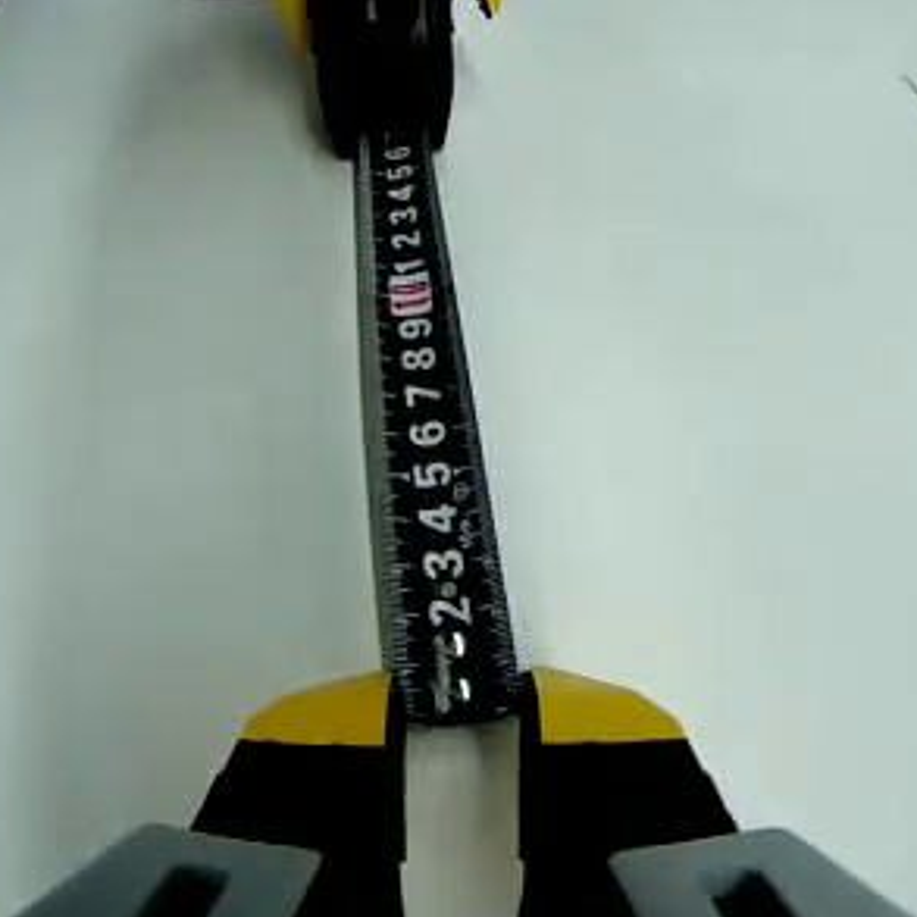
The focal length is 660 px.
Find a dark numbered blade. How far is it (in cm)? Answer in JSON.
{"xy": [452, 658], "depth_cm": 11.6}
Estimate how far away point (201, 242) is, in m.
0.195
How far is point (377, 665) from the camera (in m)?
0.128
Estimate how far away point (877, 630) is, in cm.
12.7
